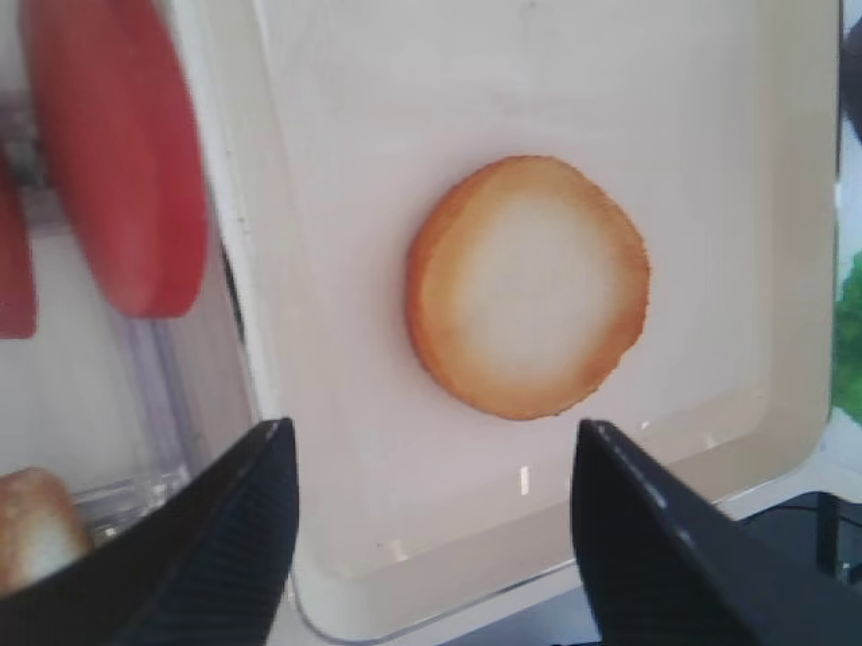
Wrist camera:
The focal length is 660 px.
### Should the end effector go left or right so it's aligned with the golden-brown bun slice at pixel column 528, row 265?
Right.

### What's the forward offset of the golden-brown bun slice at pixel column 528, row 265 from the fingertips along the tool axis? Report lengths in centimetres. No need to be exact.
12 centimetres.

